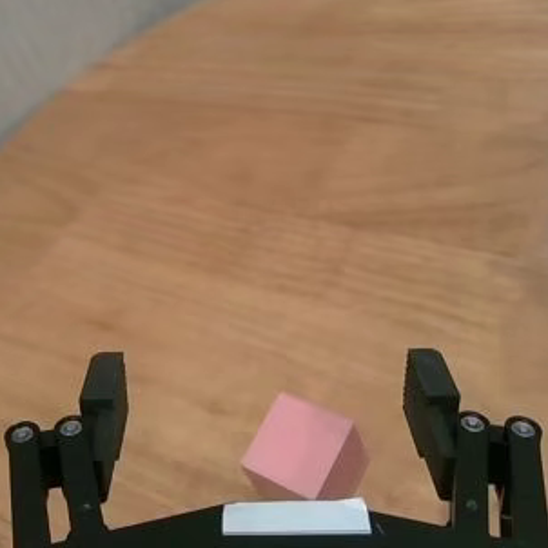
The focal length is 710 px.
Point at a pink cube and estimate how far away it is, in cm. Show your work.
Pixel: (307, 452)
Edges: (254, 436), (360, 479)
Span in the image = sqrt((360 - 254)^2 + (479 - 436)^2) = 114 px
True span: about 4.1 cm
Depth = focal length * true span / span in the image = 710 * 4.1 / 114 = 25.5 cm
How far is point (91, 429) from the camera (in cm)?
15.1
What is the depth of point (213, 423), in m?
0.292
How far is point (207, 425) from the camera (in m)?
0.293
